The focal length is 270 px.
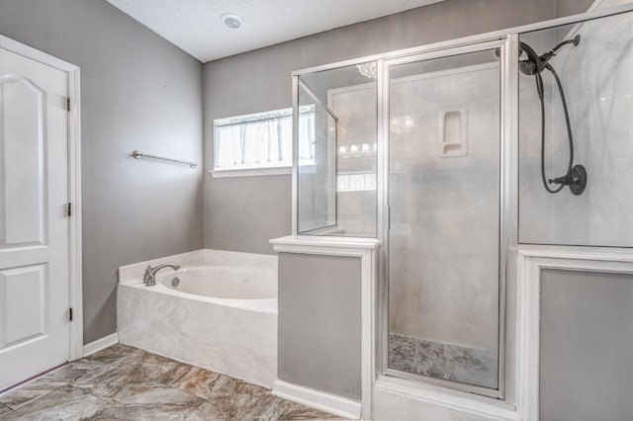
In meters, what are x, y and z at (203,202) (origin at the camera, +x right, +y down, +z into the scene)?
(-1.25, -0.09, 3.02)

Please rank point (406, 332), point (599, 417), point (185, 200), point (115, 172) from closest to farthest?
1. point (599, 417)
2. point (406, 332)
3. point (115, 172)
4. point (185, 200)

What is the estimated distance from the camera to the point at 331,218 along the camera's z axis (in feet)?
6.39

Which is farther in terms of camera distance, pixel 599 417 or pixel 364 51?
pixel 364 51

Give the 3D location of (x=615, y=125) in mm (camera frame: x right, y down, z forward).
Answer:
(1391, -398, 1269)

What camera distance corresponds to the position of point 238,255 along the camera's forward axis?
2.84 m

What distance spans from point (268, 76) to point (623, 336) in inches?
116

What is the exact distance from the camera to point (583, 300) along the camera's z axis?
1115 millimetres

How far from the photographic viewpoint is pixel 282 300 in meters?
1.58

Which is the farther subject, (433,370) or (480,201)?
(480,201)

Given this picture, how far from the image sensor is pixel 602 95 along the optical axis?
133 cm

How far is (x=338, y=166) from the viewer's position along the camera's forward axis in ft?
6.89

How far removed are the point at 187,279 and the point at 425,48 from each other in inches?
102

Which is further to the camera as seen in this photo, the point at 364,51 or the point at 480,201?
the point at 364,51

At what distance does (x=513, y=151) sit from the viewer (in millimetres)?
1293

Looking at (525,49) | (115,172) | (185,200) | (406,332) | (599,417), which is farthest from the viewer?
(185,200)

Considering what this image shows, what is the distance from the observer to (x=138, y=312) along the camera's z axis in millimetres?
2082

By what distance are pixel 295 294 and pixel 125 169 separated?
5.90ft

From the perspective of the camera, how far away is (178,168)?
271 cm

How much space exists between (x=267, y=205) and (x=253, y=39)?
1551mm

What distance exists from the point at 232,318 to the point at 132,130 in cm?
178

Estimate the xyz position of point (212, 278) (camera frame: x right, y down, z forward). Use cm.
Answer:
(-101, 65, 263)

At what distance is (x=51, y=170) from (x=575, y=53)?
316 centimetres
